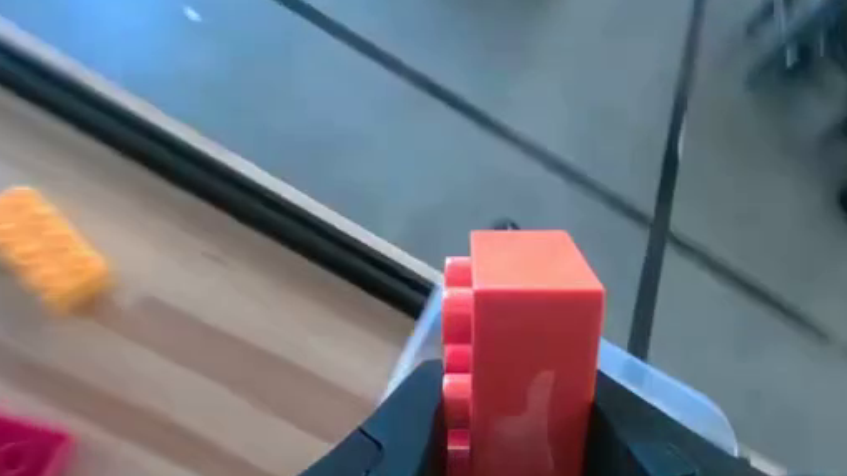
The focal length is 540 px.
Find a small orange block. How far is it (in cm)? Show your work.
Pixel: (17, 223)
Edges: (11, 270), (63, 219)
Apparent span = sqrt((63 - 11)^2 + (270 - 219)^2) = 73 px
Physical span ≈ 3.5 cm
Depth = focal length * physical span / apparent span = 540 * 3.5 / 73 = 25.9 cm
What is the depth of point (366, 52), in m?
1.71
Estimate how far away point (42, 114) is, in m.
0.33
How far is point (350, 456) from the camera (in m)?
0.07
